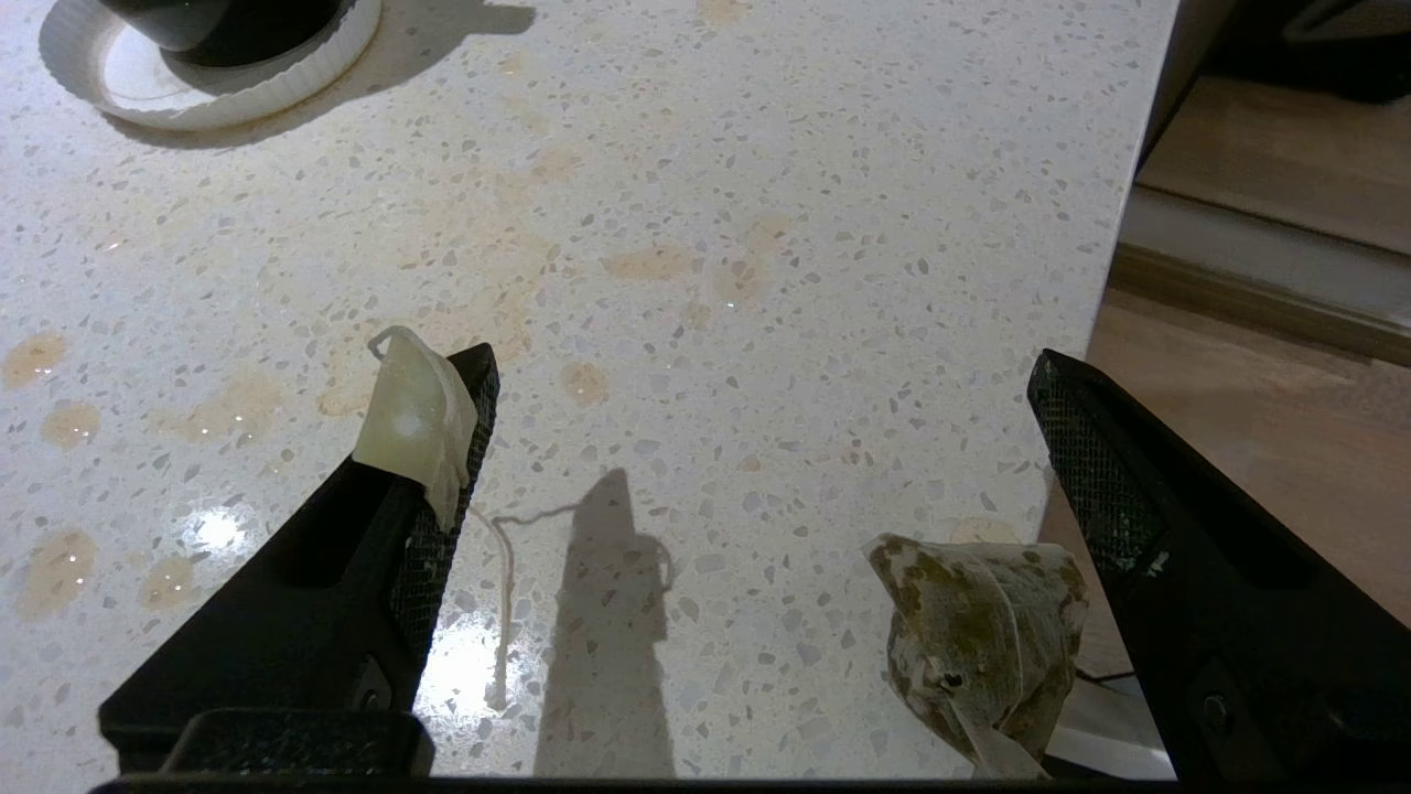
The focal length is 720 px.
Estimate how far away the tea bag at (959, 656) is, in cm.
11.3
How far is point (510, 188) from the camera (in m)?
0.195
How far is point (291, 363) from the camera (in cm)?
17.2
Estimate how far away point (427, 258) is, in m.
0.185
